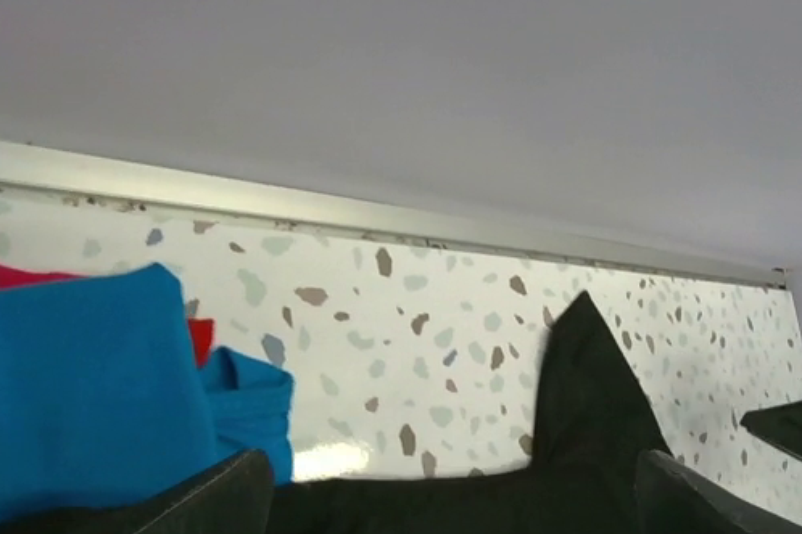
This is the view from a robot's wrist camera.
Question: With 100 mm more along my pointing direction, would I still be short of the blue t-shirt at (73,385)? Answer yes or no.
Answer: no

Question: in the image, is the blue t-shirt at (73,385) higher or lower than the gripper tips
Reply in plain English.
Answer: In the image, the blue t-shirt at (73,385) appears higher than the gripper tips.

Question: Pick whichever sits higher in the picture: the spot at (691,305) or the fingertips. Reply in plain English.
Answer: The spot at (691,305) is higher in the picture.

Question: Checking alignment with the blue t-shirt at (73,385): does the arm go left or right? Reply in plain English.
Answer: My answer: left.

